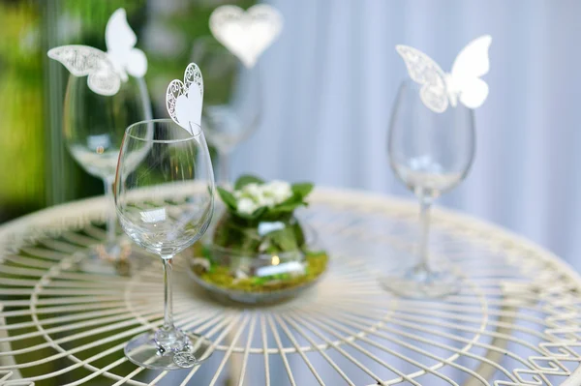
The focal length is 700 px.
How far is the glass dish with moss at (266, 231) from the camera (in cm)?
90.1
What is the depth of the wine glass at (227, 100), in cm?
125.5
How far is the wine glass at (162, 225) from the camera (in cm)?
70.2
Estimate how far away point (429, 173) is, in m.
0.939
